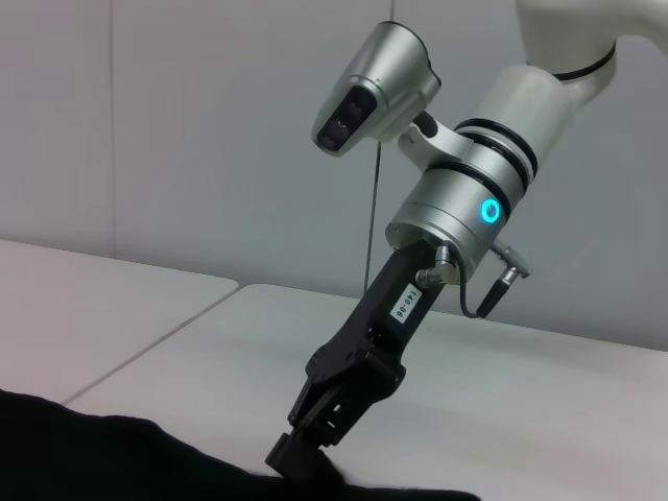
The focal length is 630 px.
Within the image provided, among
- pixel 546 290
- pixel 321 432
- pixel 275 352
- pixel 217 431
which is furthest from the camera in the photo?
pixel 546 290

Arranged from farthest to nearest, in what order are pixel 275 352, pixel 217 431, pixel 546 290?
pixel 546 290 > pixel 275 352 > pixel 217 431

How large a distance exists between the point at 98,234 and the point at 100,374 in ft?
1.269

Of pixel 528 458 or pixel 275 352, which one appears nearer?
pixel 528 458

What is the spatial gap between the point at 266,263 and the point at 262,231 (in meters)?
0.045

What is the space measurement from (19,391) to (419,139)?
0.375 meters

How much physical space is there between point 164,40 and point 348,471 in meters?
0.599

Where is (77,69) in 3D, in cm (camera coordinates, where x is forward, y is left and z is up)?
(85.0, 32.9, 24.5)

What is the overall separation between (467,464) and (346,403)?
0.464 feet

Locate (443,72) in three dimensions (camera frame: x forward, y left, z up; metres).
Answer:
(0.741, -0.135, 0.211)

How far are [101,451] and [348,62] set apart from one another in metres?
0.521

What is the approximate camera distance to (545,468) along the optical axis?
1.576 feet

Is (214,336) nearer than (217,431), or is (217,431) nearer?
(217,431)

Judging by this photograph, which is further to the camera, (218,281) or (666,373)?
(218,281)

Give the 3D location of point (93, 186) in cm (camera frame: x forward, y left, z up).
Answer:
(88.6, 32.3, 9.4)

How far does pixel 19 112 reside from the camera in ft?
2.902

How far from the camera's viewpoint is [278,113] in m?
0.801

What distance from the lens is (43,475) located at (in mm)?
415

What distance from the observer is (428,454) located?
1.588ft

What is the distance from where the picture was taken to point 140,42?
82.2 centimetres

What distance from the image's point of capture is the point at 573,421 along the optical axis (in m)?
0.556

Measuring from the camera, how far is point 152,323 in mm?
680

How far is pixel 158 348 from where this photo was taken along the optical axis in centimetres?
62.2
